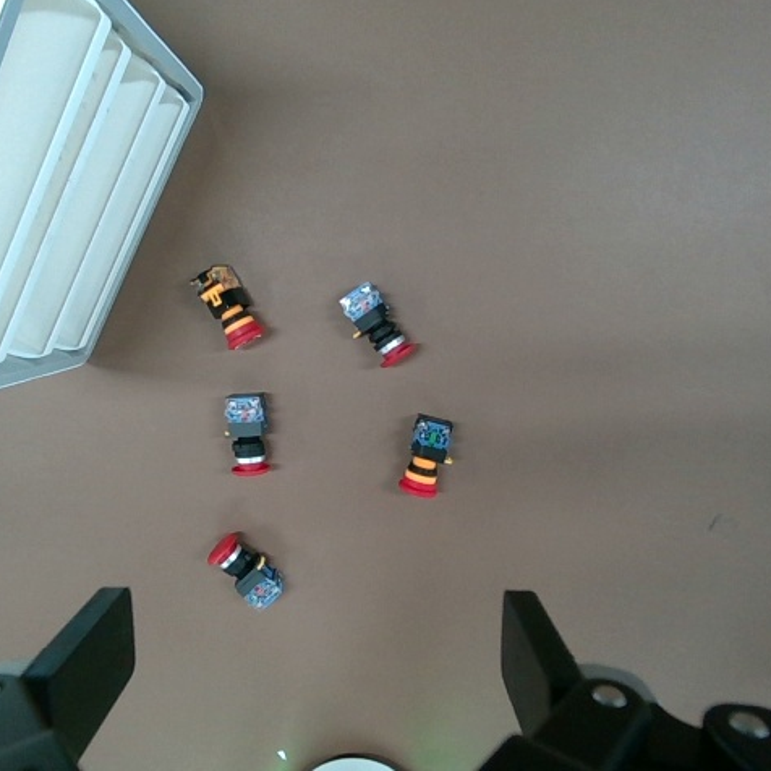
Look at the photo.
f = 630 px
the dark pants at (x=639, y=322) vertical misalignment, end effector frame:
not in this picture
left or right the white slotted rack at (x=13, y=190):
left
